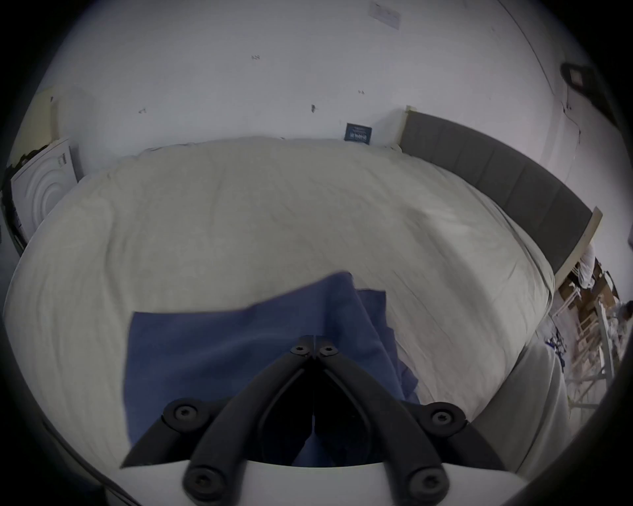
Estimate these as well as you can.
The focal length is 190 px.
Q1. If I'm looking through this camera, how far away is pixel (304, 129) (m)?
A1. 0.906 m

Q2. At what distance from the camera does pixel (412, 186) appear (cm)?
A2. 48.9 cm

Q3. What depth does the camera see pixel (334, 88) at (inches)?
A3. 30.2 in

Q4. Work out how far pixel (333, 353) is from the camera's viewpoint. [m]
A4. 0.085 m

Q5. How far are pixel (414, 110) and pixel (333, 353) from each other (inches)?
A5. 53.2 in

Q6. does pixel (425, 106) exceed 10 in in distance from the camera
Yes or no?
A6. Yes

